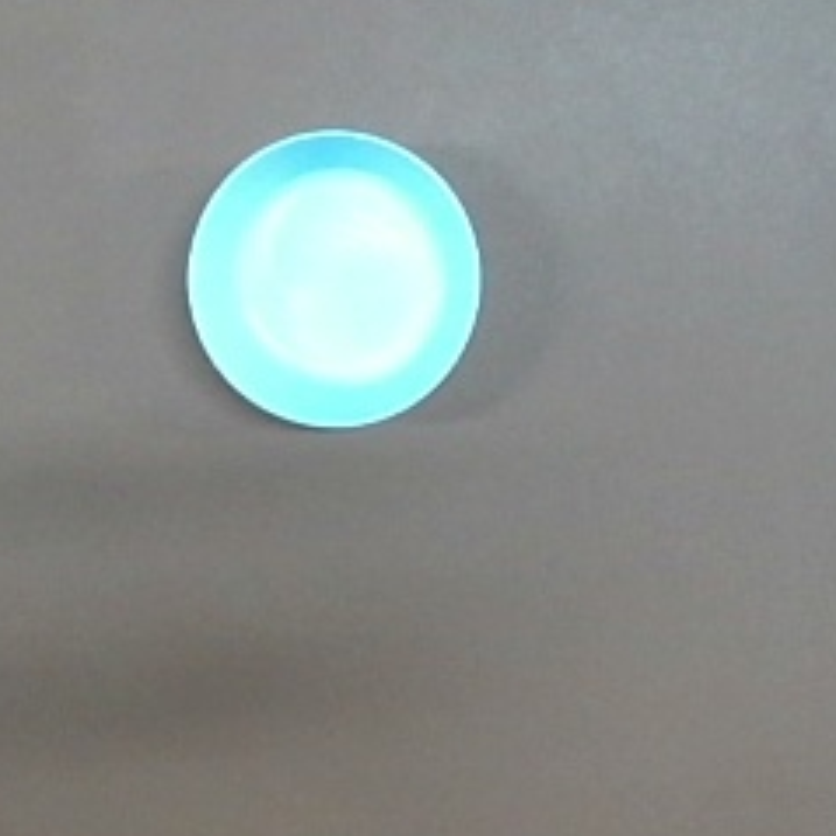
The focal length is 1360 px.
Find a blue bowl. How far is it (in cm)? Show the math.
Position in the image: (337, 281)
Opposite edges: (334, 131), (334, 428)
Size in pixels = 428 - 131 = 297 px
Real size: about 12.3 cm
Distance from the camera = focal length * real size / size in pixels = 1360 * 12.3 / 297 = 56.3 cm
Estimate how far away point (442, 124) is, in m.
0.577
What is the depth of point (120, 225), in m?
0.594
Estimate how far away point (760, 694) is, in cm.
61.5
